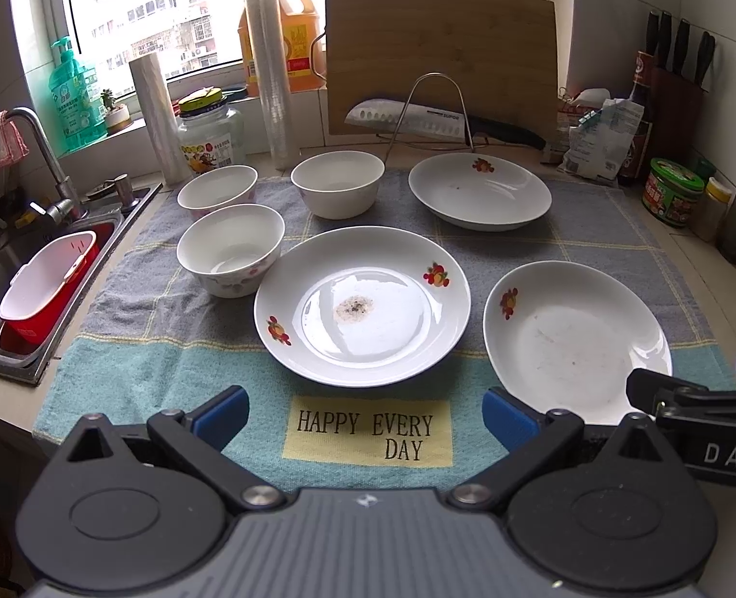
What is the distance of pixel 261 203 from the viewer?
0.451m

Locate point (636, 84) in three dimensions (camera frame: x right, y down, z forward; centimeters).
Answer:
(42.3, -34.2, 36.8)

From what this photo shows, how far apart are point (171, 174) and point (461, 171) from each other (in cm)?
47.9

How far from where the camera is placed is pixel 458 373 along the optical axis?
0.269 metres

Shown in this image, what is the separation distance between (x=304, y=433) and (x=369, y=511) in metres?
0.201

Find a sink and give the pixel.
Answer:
(14, 270)

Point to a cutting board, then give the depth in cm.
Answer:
(438, 58), 41.9 cm

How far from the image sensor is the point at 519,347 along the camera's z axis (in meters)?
0.276

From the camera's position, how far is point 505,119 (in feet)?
1.491

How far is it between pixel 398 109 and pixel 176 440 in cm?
49.0

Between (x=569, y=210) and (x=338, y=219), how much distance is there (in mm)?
308

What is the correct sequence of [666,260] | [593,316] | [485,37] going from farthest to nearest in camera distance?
[485,37] → [666,260] → [593,316]

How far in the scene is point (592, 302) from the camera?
0.965ft

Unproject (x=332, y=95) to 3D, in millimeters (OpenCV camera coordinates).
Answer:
(-51, -291, 454)

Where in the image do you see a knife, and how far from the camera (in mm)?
[419, 121], 460 mm

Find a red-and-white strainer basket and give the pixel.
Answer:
[48, 280]

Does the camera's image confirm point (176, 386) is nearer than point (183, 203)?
Yes

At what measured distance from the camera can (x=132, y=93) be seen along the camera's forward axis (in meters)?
0.576

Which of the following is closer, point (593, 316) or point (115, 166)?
point (593, 316)

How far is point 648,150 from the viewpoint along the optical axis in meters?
0.430

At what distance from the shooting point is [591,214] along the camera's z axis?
1.369 ft
